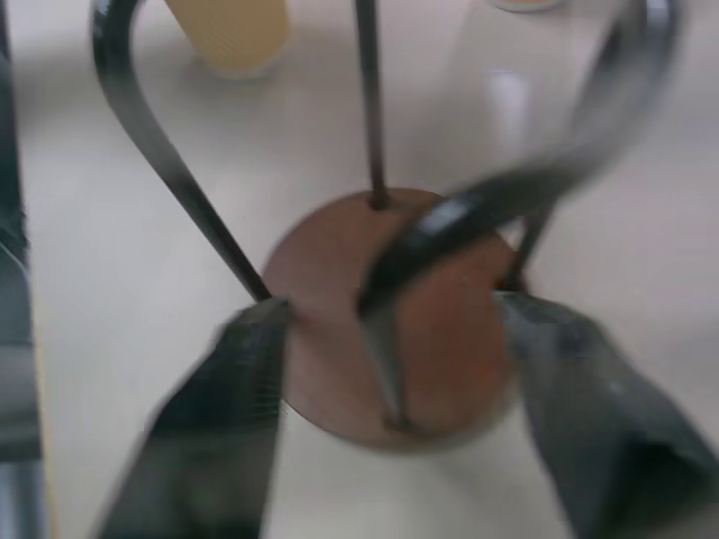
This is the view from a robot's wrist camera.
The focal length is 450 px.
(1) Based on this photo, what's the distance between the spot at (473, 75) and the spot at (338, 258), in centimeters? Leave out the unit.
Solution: 13.1
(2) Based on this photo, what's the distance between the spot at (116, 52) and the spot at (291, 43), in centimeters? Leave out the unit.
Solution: 20.7
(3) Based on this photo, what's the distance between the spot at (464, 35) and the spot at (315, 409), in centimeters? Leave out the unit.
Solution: 22.1
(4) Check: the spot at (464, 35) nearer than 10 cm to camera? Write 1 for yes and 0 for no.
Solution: 0
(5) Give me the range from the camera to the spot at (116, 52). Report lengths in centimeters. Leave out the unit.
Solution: 7.5
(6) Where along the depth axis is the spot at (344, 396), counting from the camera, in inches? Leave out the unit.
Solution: 6.1
